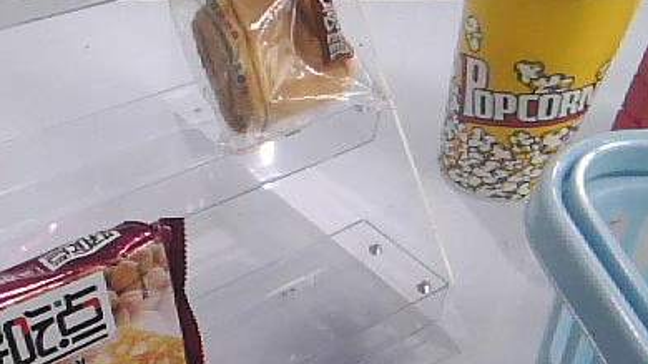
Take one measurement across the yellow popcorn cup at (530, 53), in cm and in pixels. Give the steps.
Actual span ≈ 10.0 cm
Endpoints: (462, 18), (595, 87)
Apparent span = √((595 - 462)² + (87 - 18)²) = 150 px
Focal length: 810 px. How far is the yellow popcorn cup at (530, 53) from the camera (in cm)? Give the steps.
Distance = focal length × actual span / apparent span = 810 × 10.0 / 150 = 54.0 cm
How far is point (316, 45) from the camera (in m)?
0.44
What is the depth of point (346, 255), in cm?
57.4
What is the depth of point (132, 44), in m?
0.81
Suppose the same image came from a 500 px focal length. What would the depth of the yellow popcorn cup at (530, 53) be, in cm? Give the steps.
Distance = focal length × actual span / apparent span = 500 × 10.0 / 150 = 33.3 cm
